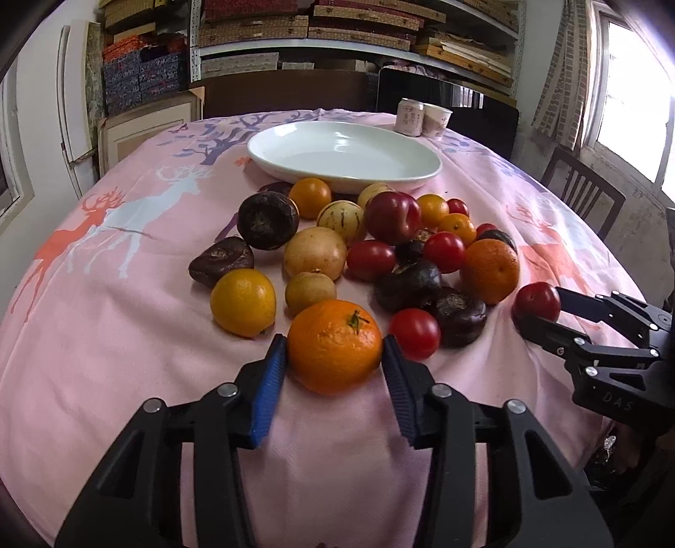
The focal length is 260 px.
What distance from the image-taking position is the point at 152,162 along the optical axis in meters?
0.330

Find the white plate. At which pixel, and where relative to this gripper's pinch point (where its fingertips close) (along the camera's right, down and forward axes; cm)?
[344,154], offset (1.6, -21.7, 22.3)

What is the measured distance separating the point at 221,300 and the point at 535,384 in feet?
0.624

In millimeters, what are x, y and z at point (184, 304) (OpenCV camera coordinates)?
(-95, 17, 145)

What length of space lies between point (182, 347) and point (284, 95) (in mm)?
1299

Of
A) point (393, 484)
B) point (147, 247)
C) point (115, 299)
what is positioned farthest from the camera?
point (147, 247)

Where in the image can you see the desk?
(106, 358)

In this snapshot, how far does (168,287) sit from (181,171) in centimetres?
23.5

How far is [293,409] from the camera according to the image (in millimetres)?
108

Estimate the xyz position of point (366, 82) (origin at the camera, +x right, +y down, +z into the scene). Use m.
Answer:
(0.164, -0.988, 1.038)

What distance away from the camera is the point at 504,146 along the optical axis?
123.7cm

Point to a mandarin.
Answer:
[334,347]

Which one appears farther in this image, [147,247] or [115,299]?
[147,247]

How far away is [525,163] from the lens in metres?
1.245

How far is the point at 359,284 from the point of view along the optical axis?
176mm

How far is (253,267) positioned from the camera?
182mm

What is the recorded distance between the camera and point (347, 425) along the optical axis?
0.323 feet

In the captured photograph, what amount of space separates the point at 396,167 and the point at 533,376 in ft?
1.009

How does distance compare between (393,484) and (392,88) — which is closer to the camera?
(393,484)

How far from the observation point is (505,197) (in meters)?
0.319
